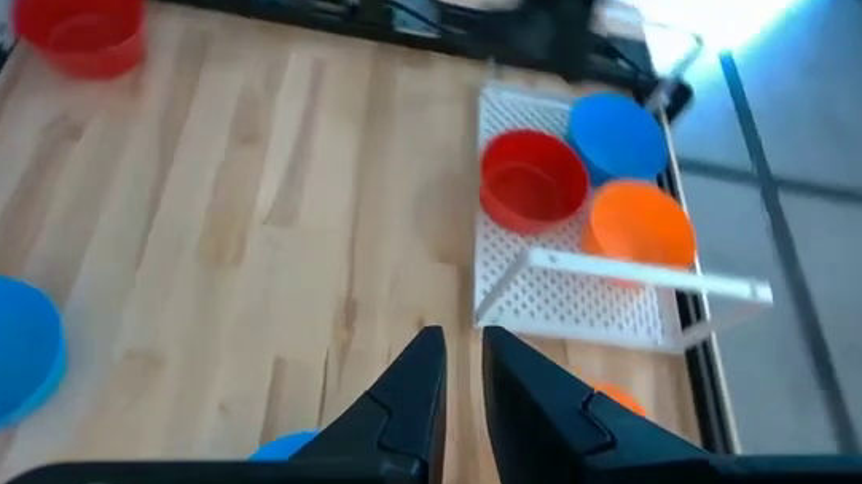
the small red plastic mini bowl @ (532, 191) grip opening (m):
0.111
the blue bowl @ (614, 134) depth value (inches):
23.6
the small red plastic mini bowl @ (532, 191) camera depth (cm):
58.0
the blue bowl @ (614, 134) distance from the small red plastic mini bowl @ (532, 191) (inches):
4.8
